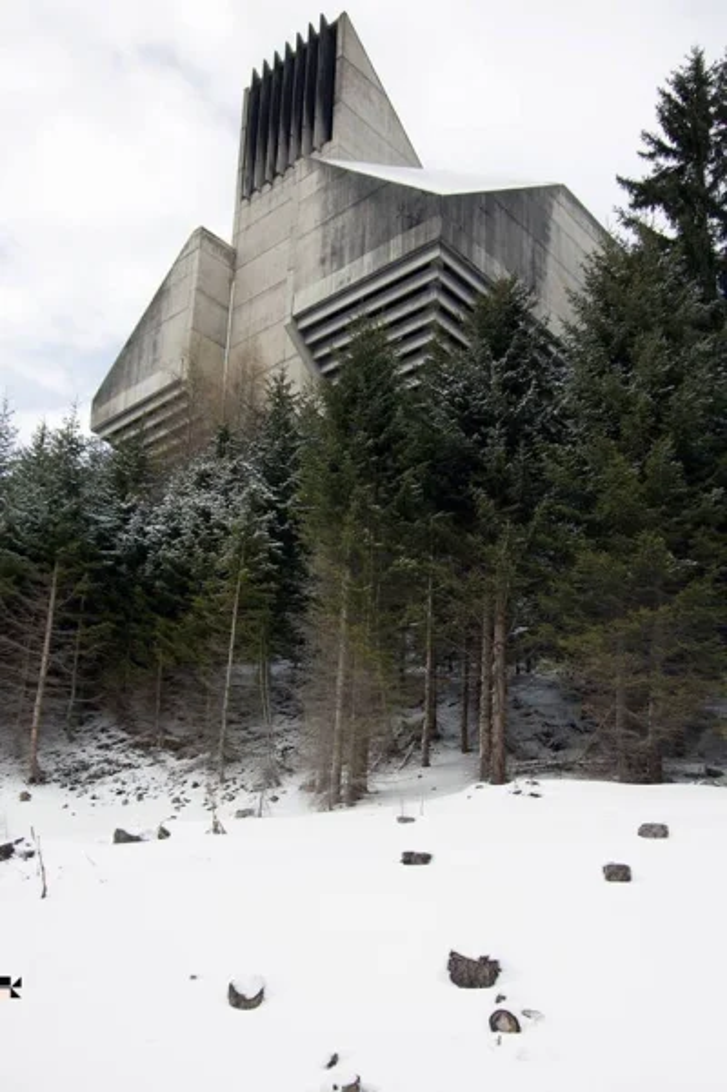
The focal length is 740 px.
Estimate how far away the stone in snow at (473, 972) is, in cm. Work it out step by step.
Endpoints: (446, 966), (499, 975)
Actual span ≈ 34.9 cm
Span in pixels = √((499 − 446)² + (975 − 966)²) = 54 px
Depth = focal length × actual span / span in pixels = 740 × 34.9 / 54 = 478.3 cm
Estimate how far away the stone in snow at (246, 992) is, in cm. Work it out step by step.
Endpoints: (226, 994), (265, 994)
Actual span ≈ 25.0 cm
Span in pixels = 265 − 226 = 39 px
Depth = focal length × actual span / span in pixels = 740 × 25.0 / 39 = 474.4 cm
